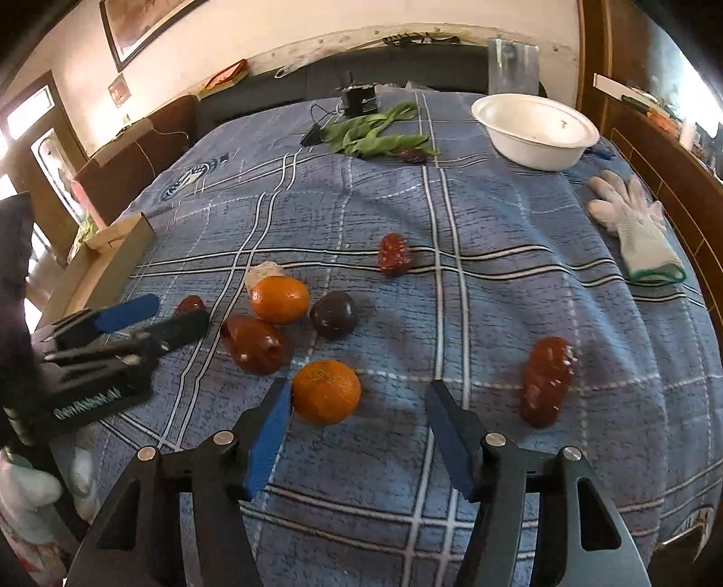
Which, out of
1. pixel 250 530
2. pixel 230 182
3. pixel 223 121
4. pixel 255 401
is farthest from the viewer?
pixel 223 121

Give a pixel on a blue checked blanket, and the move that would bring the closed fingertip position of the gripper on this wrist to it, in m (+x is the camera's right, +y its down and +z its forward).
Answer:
(497, 235), offset (0.090, -0.086, 0.031)

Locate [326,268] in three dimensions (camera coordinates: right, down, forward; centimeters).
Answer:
(-2.0, -2.8, 18.3)

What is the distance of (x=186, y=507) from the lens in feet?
0.333

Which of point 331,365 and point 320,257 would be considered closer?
point 331,365

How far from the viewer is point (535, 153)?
195 millimetres

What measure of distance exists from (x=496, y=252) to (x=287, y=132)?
403 mm

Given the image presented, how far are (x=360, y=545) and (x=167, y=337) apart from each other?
0.440 feet

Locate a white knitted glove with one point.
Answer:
(633, 221)

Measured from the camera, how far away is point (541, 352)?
0.107 m

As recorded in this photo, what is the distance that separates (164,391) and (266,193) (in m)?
0.198

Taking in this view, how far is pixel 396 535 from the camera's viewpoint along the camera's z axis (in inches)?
3.45

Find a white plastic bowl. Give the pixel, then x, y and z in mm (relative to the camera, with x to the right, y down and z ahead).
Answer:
(536, 131), at (220, -221, 234)

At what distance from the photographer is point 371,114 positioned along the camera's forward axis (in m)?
0.368

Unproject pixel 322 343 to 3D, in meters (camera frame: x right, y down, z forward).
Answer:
(-0.019, 0.018, 0.151)

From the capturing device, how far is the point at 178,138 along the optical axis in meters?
1.181

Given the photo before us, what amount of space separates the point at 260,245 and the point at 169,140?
1706 mm

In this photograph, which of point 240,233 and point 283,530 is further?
point 240,233

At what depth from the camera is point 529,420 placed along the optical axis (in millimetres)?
101

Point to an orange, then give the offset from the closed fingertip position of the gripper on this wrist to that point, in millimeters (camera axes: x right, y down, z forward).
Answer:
(326,391), offset (-14, -4, -19)

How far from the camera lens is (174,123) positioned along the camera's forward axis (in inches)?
44.33
